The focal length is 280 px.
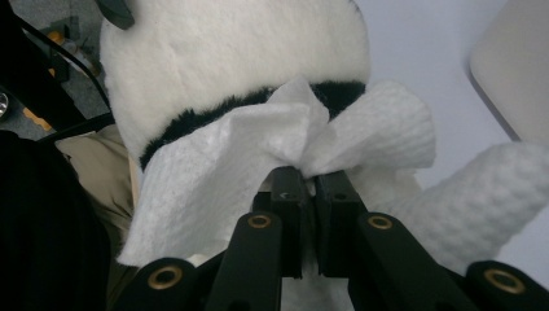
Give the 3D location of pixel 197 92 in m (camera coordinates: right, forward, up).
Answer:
(-0.035, 0.128, 0.029)

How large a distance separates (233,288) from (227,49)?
10.6 centimetres

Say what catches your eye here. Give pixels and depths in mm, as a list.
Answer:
- crumpled white wipe (285, 145): 94 mm

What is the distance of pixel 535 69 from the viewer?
0.19 metres

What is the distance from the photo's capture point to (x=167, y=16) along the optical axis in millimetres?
125

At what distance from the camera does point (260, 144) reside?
9.4 centimetres

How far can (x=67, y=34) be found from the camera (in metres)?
1.21

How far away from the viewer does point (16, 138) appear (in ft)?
1.07

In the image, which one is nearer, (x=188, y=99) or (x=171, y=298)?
(x=171, y=298)

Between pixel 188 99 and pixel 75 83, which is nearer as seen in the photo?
pixel 188 99

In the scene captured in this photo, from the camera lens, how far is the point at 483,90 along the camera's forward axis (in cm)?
23.3

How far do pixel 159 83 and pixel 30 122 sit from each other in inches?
49.41

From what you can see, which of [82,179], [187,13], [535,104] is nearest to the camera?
[187,13]

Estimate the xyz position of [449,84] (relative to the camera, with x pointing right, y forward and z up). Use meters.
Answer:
(0.155, 0.247, 0.062)

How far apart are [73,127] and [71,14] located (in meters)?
1.12

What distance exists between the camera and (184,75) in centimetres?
12.7

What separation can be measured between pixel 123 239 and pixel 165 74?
0.28m

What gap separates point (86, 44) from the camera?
1187mm
